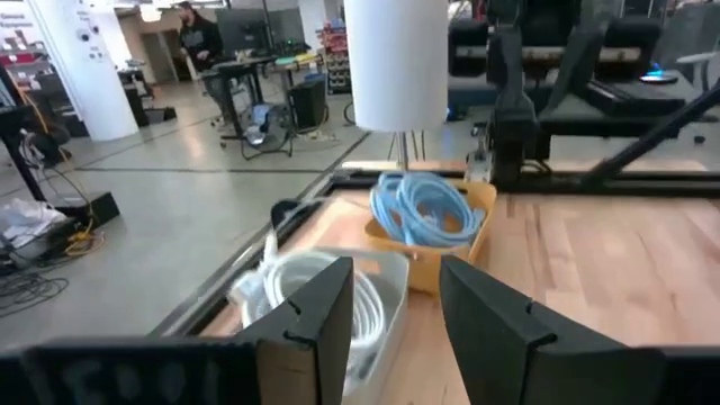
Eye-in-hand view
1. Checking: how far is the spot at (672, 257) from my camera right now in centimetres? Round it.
approx. 49 cm
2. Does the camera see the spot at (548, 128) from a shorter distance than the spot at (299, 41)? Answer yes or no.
yes
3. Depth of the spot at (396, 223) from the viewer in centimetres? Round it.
approx. 53 cm
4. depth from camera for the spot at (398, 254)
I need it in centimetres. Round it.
approx. 42 cm
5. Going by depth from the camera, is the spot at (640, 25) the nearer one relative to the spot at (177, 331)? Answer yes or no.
yes
